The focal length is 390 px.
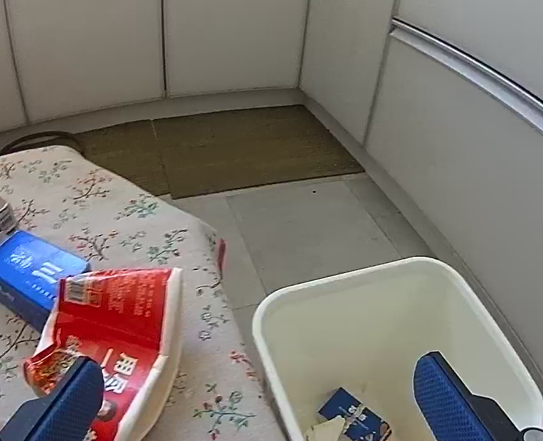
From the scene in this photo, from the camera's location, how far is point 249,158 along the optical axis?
0.967m

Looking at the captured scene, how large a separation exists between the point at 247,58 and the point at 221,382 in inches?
37.99

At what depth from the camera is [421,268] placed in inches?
14.70

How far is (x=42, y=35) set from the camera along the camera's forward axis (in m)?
0.765

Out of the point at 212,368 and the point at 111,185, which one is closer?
the point at 212,368

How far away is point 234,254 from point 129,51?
615mm

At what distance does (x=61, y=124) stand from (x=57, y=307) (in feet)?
2.986

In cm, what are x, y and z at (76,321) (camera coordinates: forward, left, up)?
(24.4, 13.9, -7.0)

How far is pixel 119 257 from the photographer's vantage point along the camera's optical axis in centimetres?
34.8

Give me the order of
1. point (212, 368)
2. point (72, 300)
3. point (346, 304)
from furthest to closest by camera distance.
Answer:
1. point (346, 304)
2. point (212, 368)
3. point (72, 300)

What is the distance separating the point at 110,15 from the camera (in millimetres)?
810

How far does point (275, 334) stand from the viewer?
0.331 metres

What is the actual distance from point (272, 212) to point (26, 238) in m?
0.565

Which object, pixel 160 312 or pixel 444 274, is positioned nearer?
pixel 160 312

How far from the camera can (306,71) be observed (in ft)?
3.543

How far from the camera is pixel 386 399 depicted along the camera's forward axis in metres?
0.484

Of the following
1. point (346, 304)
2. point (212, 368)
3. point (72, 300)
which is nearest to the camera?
point (72, 300)

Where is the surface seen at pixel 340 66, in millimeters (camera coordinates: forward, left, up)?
(905, -172, 386)

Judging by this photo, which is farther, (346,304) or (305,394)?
(305,394)

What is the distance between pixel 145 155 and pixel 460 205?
74.2 centimetres

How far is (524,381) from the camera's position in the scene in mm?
272

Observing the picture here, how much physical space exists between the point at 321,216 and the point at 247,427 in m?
0.621

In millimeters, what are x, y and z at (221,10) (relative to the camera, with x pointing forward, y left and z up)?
(909, 128, 559)
